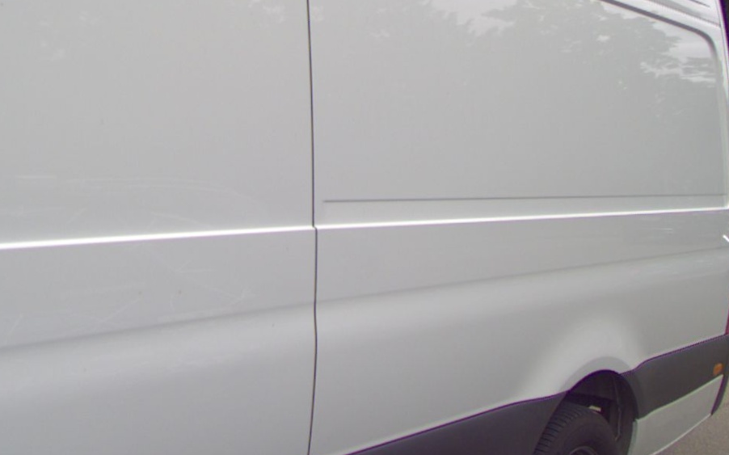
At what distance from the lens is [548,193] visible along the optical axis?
9.14 ft

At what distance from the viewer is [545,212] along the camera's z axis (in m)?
2.72

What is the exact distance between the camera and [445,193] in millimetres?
2271

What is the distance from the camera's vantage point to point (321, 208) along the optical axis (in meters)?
2.02

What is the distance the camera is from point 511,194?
104 inches

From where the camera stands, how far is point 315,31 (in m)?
1.72

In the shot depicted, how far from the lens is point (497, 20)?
2579mm

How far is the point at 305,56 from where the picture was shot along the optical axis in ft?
5.52
